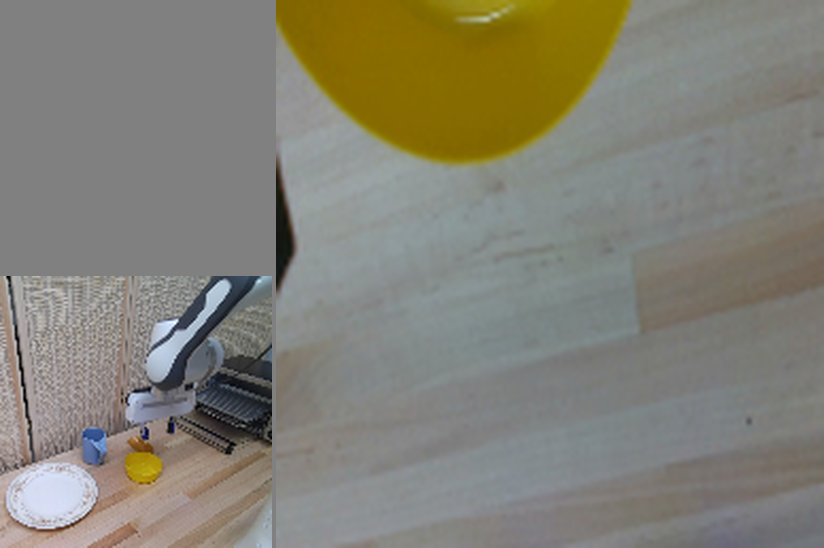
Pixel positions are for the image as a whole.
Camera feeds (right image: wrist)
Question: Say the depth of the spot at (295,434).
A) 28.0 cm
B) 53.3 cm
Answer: A

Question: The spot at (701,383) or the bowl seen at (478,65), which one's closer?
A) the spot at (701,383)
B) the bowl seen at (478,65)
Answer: B

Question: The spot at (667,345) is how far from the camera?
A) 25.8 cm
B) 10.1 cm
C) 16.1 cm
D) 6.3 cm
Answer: A

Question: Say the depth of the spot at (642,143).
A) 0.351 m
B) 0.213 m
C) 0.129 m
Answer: B

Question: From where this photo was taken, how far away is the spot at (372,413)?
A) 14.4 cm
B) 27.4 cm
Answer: B

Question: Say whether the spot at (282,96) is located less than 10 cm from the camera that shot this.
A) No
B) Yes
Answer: A

